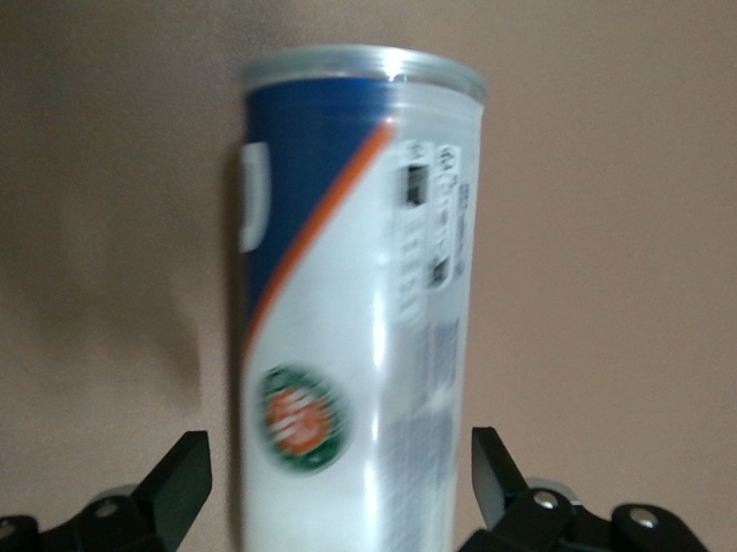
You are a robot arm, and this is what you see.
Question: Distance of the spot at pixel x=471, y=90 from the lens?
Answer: 18.8 cm

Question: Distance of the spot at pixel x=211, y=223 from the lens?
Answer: 16.5 cm

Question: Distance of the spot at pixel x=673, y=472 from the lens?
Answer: 26.3 cm

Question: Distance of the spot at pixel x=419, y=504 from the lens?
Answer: 13.3 cm

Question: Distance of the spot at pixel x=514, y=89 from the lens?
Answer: 19.8 cm

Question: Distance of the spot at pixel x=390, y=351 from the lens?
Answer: 12.2 cm

